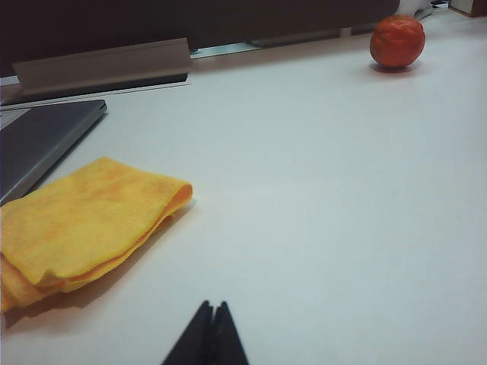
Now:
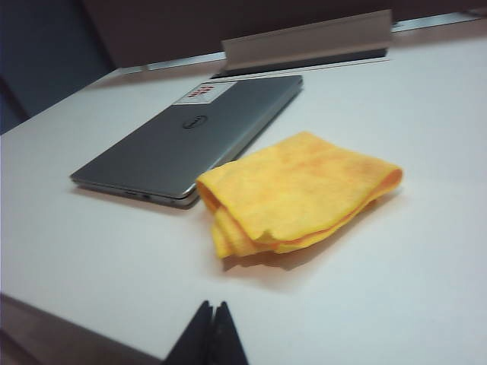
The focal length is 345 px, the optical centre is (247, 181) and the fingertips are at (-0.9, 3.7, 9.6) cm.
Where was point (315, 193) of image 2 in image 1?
[112, 220]
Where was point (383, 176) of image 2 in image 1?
[175, 193]
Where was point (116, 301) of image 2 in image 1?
out of view
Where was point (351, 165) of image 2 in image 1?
[148, 186]
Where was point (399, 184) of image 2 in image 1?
[191, 198]
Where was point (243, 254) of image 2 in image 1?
[27, 303]
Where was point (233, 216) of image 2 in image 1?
[11, 262]
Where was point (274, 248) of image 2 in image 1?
[61, 288]
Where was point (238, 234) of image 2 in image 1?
[19, 282]
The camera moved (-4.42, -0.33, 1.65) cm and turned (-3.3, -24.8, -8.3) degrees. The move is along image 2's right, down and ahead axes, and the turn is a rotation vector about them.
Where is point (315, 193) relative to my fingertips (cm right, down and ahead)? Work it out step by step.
Same point in image 1: (112, 220)
Lens distortion: small
Corrected for the turn = (112, 220) rotated by (3.3, 24.8, 8.3) degrees = (265, 190)
Shift in x = 265 - 315 = -50 px
Pixels from centre = 265 - 247 = 18 px
Depth = (focal length × move right - pixels from centre × move ahead) / shift = (345 × (-4.42) - 18 × 1.65) / (-50) = (-1524.9 - 29.7) / (-50) = -1554.6 / (-50) = 31.1 cm
Right of the camera = (x - centre x) × depth / focal length = (315 - 247) × 31.1 / 345 = 6.1 cm
Down from the camera = (y - centre y) × depth / focal length = (193 - 181) × 31.1 / 345 = 1.1 cm
From the fingertips = (right, down, depth) - fingertips = (6.1, 1.1, 31.1) - (-0.9, 3.7, 9.6) = (7.0, -2.6, 21.5) cm
Between the fingers? no
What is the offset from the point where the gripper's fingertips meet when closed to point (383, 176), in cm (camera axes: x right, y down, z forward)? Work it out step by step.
Same point in image 1: (175, 193)
Lens distortion: small
Corrected for the turn = (175, 193) rotated by (3.3, 24.8, 8.3) degrees = (327, 173)
Shift in x = 327 - 383 = -56 px
Pixels from centre = 327 - 247 = 80 px
Depth = (focal length × move right - pixels from centre × move ahead) / shift = (345 × (-4.42) - 80 × 1.65) / (-56) = (-1524.9 - 132) / (-56) = -1656.9 / (-56) = 29.6 cm
Right of the camera = (x - centre x) × depth / focal length = (383 - 247) × 29.6 / 345 = 11.7 cm
Down from the camera = (y - centre y) × depth / focal length = (176 - 181) × 29.6 / 345 = -0.4 cm
From the fingertips = (right, down, depth) - fingertips = (11.7, -0.4, 29.6) - (-0.9, 3.7, 9.6) = (12.6, -4.1, 20.0) cm
Between the fingers? no
